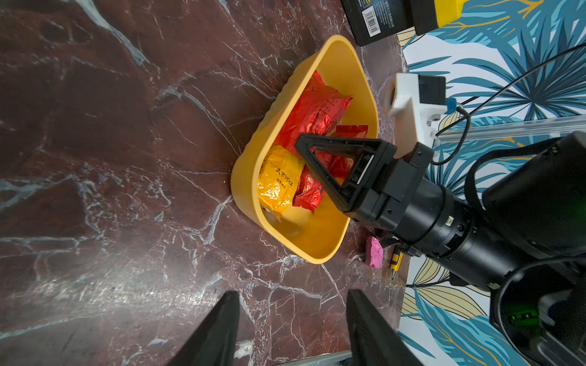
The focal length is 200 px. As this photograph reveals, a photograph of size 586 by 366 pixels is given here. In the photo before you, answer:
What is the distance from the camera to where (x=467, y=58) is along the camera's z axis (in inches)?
22.33

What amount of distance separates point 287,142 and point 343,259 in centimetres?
26.7

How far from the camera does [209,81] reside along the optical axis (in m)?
0.204

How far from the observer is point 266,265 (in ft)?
0.874

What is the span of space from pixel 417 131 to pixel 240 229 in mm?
202

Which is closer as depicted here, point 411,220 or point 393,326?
point 411,220

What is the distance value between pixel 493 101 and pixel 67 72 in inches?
38.10

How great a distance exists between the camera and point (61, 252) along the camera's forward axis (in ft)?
0.459

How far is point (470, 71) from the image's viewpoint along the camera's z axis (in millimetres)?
596

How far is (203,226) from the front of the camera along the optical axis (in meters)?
0.207

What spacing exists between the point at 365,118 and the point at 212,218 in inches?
10.48

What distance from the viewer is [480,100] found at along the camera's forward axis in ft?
2.191

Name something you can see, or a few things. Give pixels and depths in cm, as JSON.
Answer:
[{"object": "table", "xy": [95, 159], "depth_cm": 14.9}]

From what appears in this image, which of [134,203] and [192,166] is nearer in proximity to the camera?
[134,203]

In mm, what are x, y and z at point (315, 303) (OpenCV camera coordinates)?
(39, 188, 342)

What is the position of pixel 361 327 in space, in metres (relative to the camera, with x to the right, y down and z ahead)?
(0.026, 0.051, 0.076)

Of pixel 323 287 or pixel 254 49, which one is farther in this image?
pixel 323 287

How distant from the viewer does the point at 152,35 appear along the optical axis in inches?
6.68
